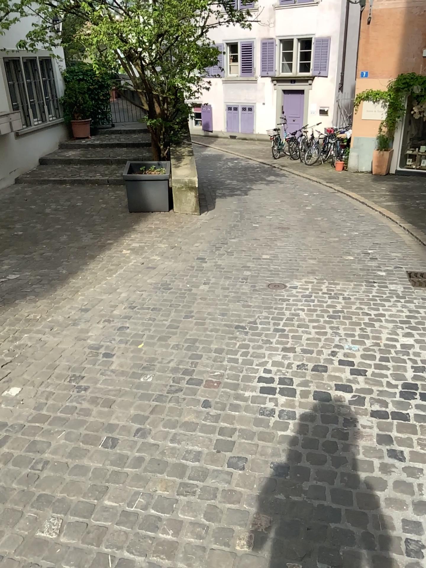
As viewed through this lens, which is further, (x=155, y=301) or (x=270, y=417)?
(x=155, y=301)

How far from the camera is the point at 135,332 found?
11.4ft

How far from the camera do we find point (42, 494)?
6.64 feet

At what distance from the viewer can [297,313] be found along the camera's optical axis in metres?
3.74

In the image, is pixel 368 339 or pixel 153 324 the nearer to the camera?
pixel 368 339

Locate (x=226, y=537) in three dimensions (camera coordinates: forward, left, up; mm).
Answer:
(1795, -54, -987)

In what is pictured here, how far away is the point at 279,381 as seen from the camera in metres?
2.80

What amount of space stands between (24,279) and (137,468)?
2979 mm

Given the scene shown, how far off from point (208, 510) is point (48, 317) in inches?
91.5

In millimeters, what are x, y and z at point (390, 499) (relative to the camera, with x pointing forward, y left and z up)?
(1949, -738, -915)

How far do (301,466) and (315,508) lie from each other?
239mm

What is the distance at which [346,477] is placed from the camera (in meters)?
2.07

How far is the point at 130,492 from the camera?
2.02 meters

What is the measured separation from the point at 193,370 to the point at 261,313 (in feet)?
3.26

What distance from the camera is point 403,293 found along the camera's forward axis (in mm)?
4074

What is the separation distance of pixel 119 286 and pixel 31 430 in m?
2.08

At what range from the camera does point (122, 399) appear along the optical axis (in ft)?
8.77

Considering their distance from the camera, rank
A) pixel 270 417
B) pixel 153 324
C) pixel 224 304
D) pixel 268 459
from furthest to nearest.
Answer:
pixel 224 304, pixel 153 324, pixel 270 417, pixel 268 459

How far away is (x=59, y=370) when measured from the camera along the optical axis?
298cm

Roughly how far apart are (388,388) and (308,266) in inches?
90.0

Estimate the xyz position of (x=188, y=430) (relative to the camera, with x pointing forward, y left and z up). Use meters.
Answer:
(2.40, 0.12, -0.78)

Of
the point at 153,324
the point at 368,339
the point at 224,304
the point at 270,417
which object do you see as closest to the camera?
the point at 270,417
